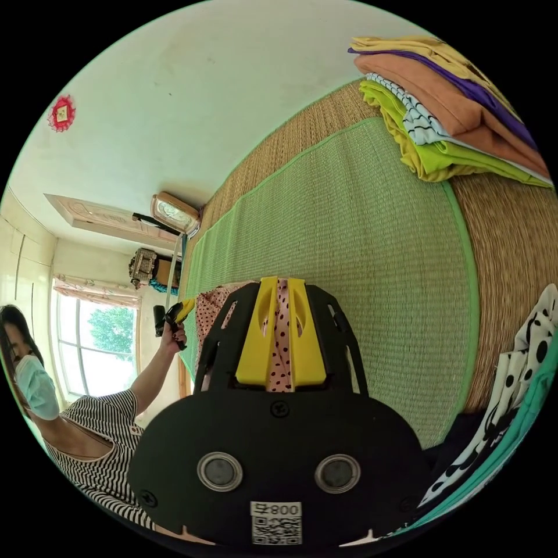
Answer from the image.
<question>Which is nearer to us in this shot, point 294,228 or the green mat at 360,244? It may not be in the frame, in which case answer "N/A".</question>
<answer>the green mat at 360,244</answer>
<question>Checking: how far is point 145,309 from my camera right now, in centimeters? Roughly is fine. Say it as you would aloud.</question>
<answer>two hundred thirty-nine centimetres</answer>
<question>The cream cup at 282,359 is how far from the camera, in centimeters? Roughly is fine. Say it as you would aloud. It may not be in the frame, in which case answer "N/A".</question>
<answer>N/A</answer>
